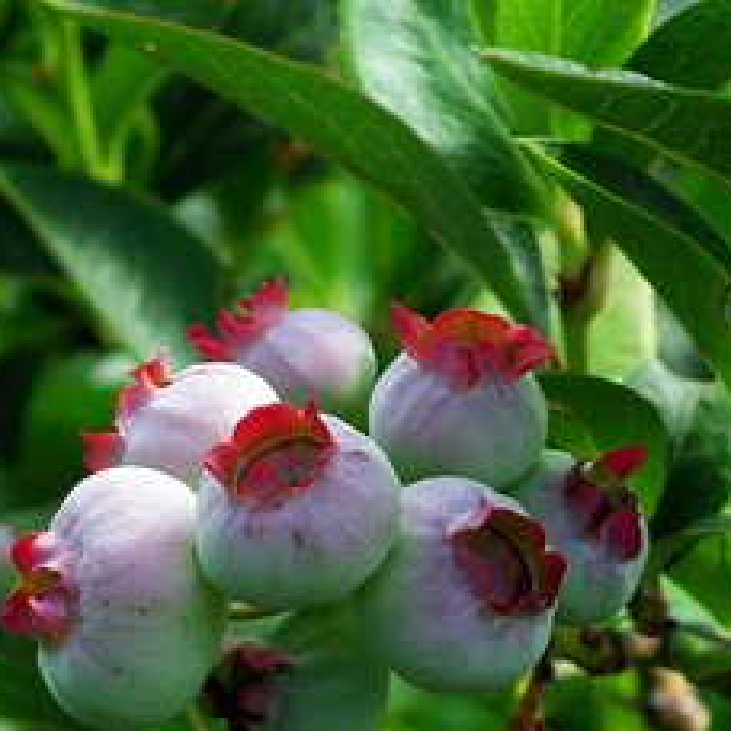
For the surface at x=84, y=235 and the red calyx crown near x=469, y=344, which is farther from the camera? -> The surface at x=84, y=235 is the farther one.
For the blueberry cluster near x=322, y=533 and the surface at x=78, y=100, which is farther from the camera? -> The surface at x=78, y=100 is the farther one.
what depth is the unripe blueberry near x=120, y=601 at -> Somewhere near 20.8 centimeters.
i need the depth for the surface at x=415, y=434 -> I'd estimate 21.7 centimeters.
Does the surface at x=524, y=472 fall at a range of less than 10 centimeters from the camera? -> No
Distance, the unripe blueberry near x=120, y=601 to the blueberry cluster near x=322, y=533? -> Just about 1.3 centimeters.
